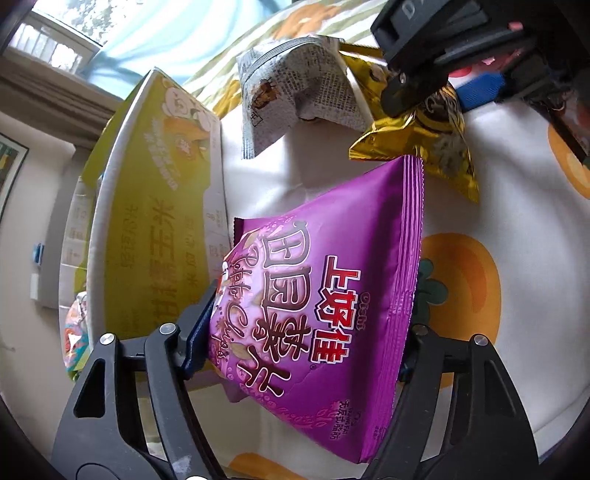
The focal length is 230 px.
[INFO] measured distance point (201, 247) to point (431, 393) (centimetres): 17.2
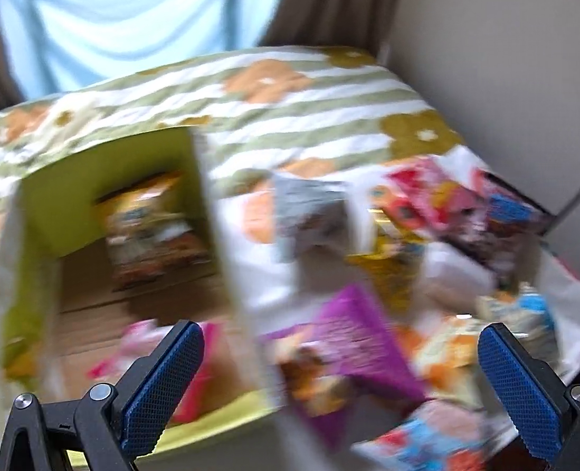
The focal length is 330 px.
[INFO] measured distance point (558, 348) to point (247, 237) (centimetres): 42.7
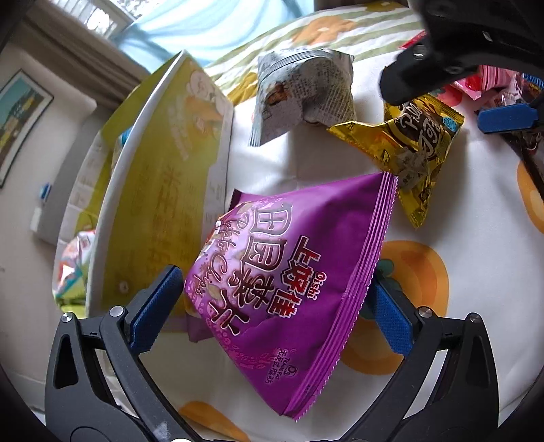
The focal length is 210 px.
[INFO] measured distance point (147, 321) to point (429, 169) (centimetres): 17.6
